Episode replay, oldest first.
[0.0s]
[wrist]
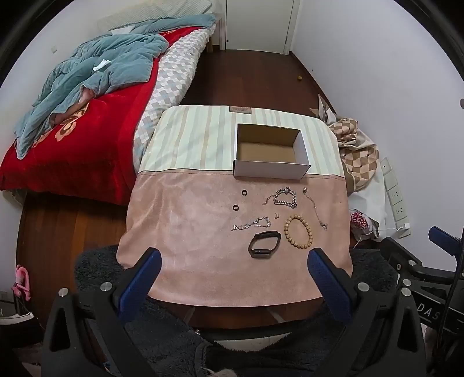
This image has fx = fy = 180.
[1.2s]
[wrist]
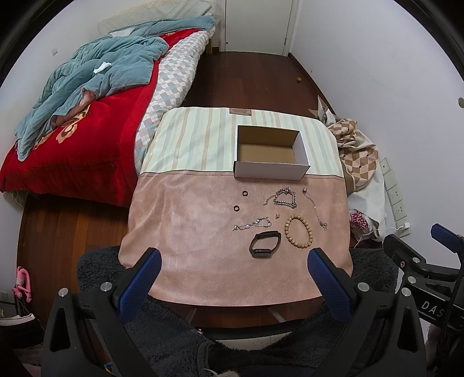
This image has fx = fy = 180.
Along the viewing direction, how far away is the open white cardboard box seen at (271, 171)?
41.5 cm
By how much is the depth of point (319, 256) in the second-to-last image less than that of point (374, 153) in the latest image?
60.6 cm
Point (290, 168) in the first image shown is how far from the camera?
40.0 cm
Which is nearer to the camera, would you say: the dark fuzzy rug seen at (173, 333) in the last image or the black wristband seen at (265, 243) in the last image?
the dark fuzzy rug
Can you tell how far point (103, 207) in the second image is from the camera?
84.5 cm
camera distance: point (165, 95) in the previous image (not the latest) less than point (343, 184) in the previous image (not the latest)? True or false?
false
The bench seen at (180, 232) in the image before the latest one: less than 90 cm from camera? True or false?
true
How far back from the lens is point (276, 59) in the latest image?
173.4 cm
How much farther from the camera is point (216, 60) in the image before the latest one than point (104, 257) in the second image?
126.6 cm
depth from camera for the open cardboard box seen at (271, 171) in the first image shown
41.3 cm
